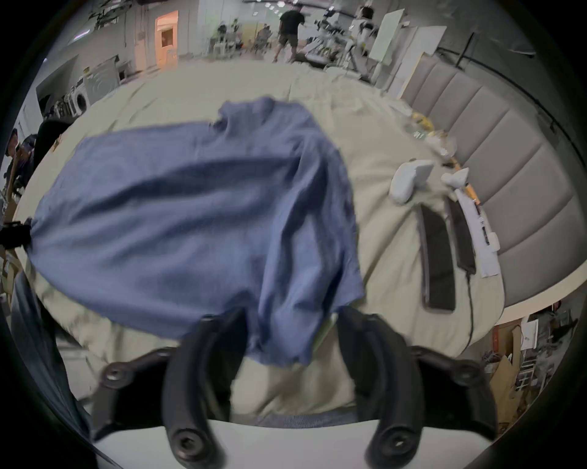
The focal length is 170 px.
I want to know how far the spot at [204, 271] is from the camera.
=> 137 millimetres
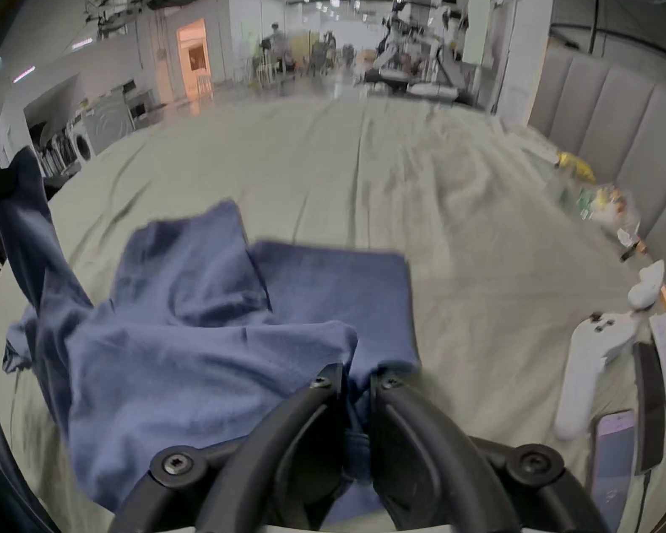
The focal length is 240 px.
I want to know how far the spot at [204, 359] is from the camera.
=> 144 millimetres
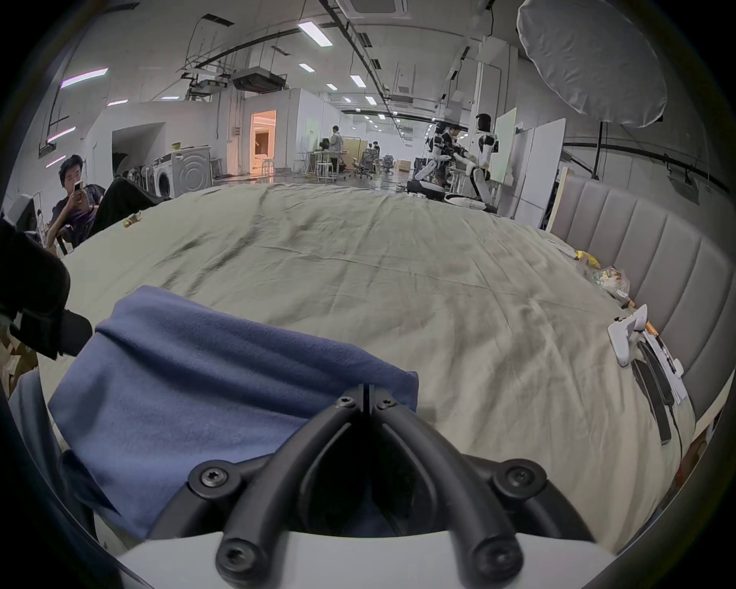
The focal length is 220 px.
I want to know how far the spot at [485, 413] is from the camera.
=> 131 millimetres
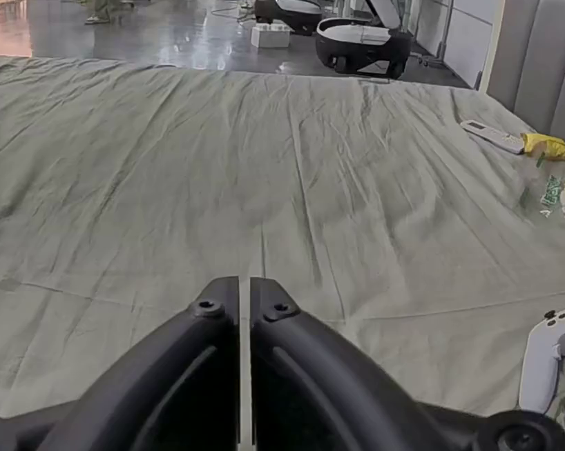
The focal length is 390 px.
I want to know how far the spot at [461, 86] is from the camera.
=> 2719 millimetres
